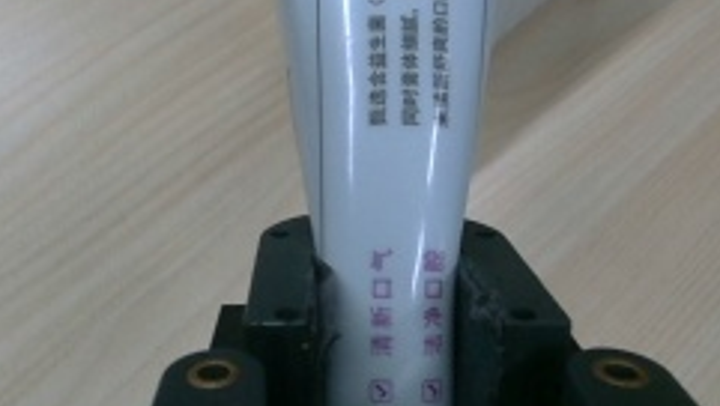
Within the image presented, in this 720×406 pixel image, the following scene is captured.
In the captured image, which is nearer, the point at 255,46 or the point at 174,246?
the point at 174,246

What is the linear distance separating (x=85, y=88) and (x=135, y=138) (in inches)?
1.31

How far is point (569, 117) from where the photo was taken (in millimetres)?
240

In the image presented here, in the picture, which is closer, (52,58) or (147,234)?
(147,234)

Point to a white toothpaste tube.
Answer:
(395, 91)

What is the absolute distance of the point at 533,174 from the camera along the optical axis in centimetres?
22.8

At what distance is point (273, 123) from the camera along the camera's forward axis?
0.777 feet

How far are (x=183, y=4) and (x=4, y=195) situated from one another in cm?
10.5

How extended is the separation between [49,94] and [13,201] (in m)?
0.05

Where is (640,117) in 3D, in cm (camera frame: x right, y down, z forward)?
(10.1, -3.1, 24.1)

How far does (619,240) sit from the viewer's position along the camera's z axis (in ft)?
0.71

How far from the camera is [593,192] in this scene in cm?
22.5

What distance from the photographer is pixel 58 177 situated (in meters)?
0.22

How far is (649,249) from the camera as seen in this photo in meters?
0.21

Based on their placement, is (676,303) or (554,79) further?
(554,79)

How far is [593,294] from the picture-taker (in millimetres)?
207

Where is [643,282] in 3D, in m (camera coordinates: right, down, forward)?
(0.090, 0.025, 0.210)

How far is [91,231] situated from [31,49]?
0.296ft
